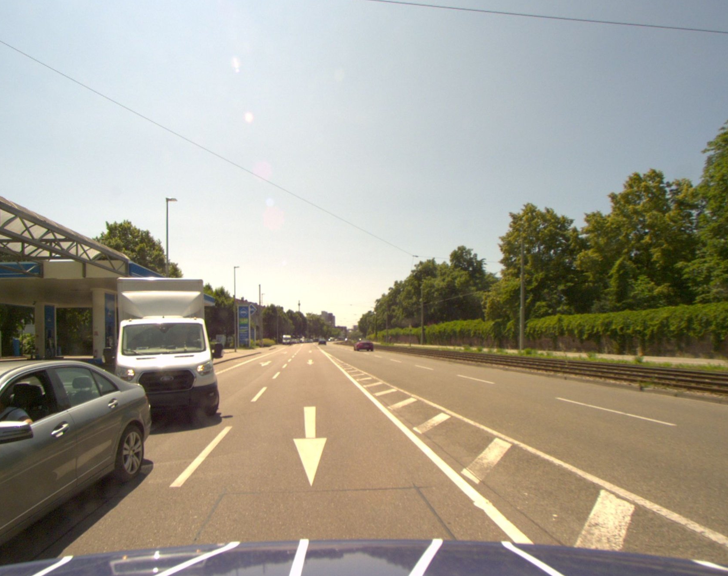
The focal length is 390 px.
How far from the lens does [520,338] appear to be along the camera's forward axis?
41.8 metres

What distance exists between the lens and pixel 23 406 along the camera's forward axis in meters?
2.98

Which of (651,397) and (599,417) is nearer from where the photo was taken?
(599,417)

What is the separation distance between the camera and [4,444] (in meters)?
2.59

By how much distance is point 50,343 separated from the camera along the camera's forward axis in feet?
93.9

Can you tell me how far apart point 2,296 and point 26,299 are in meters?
1.77

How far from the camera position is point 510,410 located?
900cm

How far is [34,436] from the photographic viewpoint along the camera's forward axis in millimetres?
2852

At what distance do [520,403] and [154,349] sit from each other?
348 inches

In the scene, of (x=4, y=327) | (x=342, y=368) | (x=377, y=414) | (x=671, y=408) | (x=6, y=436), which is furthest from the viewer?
(x=4, y=327)

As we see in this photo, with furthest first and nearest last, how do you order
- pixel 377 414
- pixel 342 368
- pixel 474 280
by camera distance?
pixel 474 280
pixel 342 368
pixel 377 414

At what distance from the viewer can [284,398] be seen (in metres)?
10.6

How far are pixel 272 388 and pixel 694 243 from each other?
122ft

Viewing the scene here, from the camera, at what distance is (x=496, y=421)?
770 cm

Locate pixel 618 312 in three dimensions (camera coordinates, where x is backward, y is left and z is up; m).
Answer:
(-32.24, -18.20, -2.07)

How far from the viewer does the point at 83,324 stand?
47255 mm

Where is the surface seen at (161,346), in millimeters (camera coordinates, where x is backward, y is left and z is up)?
(-7757, 4341, -1230)

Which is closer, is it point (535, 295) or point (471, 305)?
point (535, 295)

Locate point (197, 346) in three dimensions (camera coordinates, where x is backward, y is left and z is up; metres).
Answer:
(-7.97, 3.63, -1.25)

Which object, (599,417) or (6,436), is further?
(599,417)

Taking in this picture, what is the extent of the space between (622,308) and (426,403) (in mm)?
27828

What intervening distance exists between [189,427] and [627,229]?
40714 mm

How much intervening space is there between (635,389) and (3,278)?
87.4 feet
